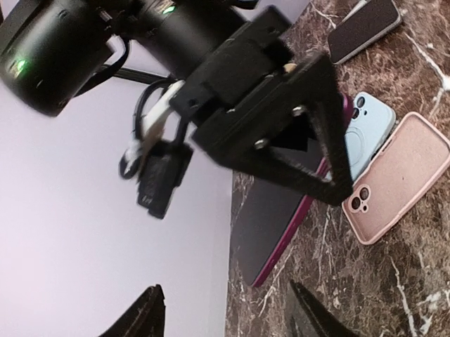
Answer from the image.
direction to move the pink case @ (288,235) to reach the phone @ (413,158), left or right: right
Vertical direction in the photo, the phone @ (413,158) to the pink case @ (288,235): down.
